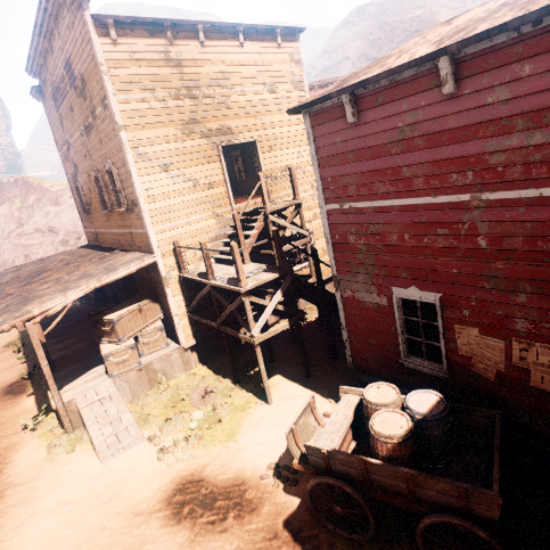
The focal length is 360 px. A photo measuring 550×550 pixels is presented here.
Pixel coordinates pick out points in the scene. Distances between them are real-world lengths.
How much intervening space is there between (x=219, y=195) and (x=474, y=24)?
908 centimetres

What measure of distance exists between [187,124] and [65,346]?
32.9ft

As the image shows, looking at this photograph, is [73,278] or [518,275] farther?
[73,278]

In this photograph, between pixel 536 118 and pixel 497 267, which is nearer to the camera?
pixel 536 118

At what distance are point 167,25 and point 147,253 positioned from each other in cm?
720

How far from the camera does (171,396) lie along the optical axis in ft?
36.7

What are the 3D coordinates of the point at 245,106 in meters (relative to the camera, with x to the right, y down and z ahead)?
(-1.11, -6.19, 12.98)

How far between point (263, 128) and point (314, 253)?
6.04 m

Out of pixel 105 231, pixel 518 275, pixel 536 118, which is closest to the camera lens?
pixel 536 118

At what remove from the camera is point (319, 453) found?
610cm

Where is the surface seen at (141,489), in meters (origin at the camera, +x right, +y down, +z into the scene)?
(-2.93, 4.65, 8.16)

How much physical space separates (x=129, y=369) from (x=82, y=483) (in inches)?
131

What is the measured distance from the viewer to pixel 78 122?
13580mm

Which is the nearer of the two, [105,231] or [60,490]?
[60,490]

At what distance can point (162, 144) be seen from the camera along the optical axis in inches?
444

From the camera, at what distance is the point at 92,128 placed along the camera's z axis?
12.3m

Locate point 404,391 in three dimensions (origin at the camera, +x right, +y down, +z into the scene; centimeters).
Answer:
(270, 241, 788)

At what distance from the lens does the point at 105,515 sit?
25.3 ft

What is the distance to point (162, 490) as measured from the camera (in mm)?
8040

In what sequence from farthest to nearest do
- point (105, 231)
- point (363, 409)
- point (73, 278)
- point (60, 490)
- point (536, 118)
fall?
1. point (105, 231)
2. point (73, 278)
3. point (60, 490)
4. point (363, 409)
5. point (536, 118)

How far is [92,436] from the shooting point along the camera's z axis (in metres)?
9.68

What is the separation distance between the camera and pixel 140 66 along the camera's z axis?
10588 millimetres

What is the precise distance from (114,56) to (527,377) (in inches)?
490
